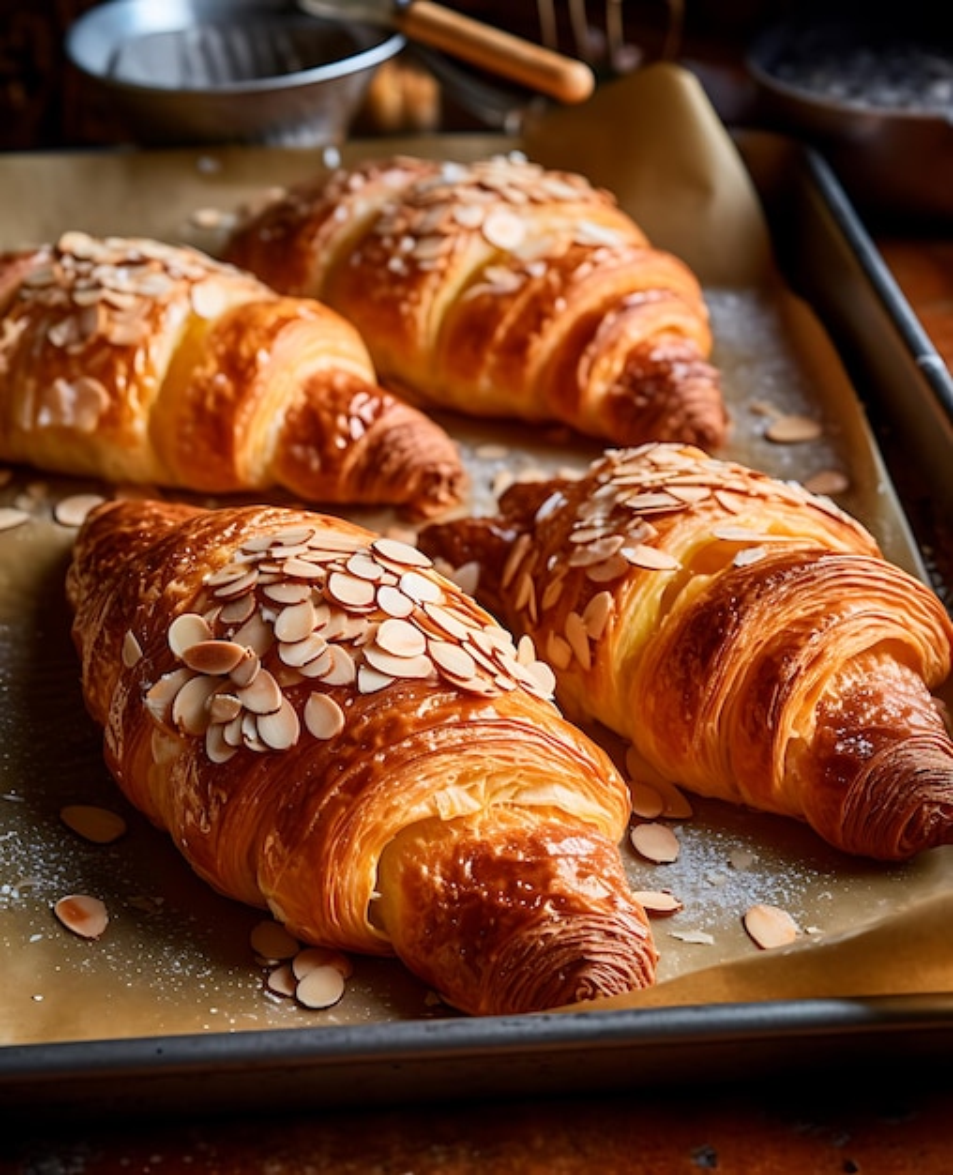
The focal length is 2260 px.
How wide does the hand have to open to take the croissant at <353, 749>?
Probably around 2.8 inches.

